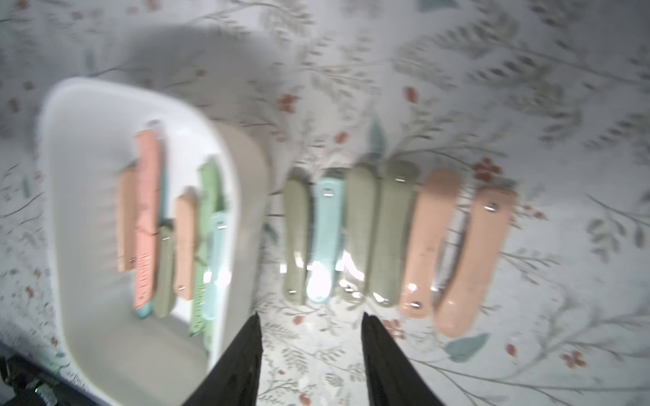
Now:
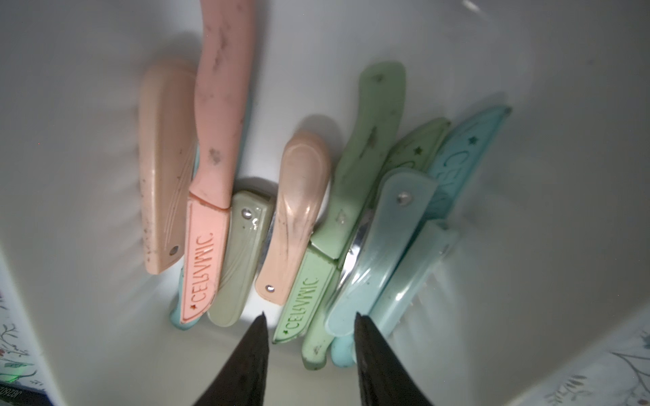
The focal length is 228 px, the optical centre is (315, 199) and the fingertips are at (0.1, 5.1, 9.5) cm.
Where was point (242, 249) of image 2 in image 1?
[164, 259]
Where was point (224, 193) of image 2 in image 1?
[152, 226]
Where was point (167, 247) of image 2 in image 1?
[128, 257]
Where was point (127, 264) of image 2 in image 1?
[107, 264]
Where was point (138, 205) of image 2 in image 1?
[114, 233]
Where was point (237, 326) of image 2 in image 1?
[166, 318]
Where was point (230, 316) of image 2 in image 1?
[162, 309]
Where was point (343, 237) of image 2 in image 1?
[208, 251]
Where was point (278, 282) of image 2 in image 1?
[184, 282]
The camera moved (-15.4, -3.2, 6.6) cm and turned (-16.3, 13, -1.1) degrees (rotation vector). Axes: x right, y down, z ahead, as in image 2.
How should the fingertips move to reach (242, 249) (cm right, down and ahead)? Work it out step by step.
Match in image 1: (164, 259)
Lens distortion: small
Without the rotation = (164, 259) rotated by (16.3, -13, 1.1) degrees = (82, 194)
Parallax in x = 82 - 242 = -160 px
Pixels from centre = 82 - 315 = -233 px
Depth = (focal length * move right - pixels from centre * move ahead) / parallax = (228 * (-15.4) - (-233) * 6.6) / (-160) = (-3511.2 - (-1537.8)) / (-160) = -1973.4 / (-160) = 12.3 cm
Right of the camera = (x - centre x) * depth / focal length = (242 - 315) * 12.3 / 228 = -3.9 cm
Down from the camera = (y - centre y) * depth / focal length = (249 - 199) * 12.3 / 228 = 2.7 cm
Offset = (right, down, depth) - fingertips = (-3.9, 2.7, 12.3) - (0.1, 5.1, 9.5) = (-4.0, -2.4, 2.8) cm
If I closed now, would that point be between the fingertips? no
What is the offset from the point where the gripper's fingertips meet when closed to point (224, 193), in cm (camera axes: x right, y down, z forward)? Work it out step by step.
Match in image 1: (152, 226)
Lens distortion: small
Without the rotation = (152, 226) rotated by (16.3, -13, 1.1) degrees = (54, 155)
Parallax in x = 54 - 224 = -170 px
Pixels from centre = 54 - 315 = -261 px
Depth = (focal length * move right - pixels from centre * move ahead) / parallax = (228 * (-15.4) - (-261) * 6.6) / (-170) = (-3511.2 - (-1722.6)) / (-170) = -1788.6 / (-170) = 10.5 cm
Right of the camera = (x - centre x) * depth / focal length = (224 - 315) * 10.5 / 228 = -4.2 cm
Down from the camera = (y - centre y) * depth / focal length = (193 - 199) * 10.5 / 228 = -0.3 cm
Offset = (right, down, depth) - fingertips = (-4.2, -0.3, 10.5) - (0.1, 5.1, 9.5) = (-4.3, -5.4, 1.0) cm
If I closed now, would that point be between the fingertips? no
